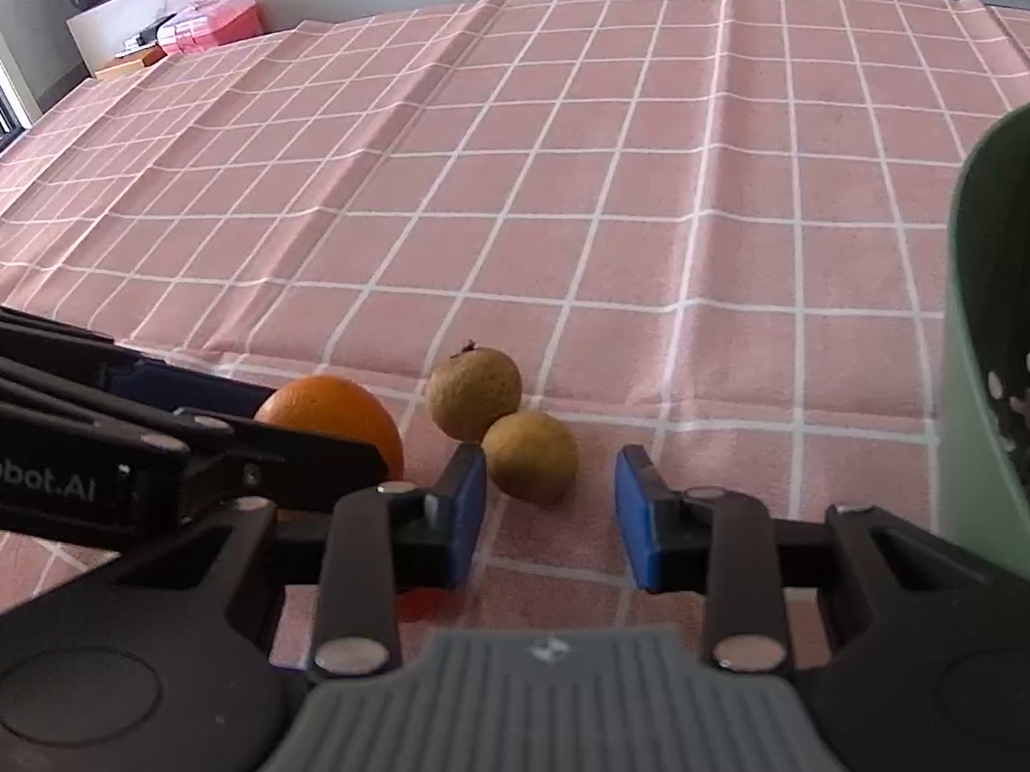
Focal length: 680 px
With the gripper opened to 0.06 m, will the small brown fruit fit between the fingers? Answer in JSON. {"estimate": true}
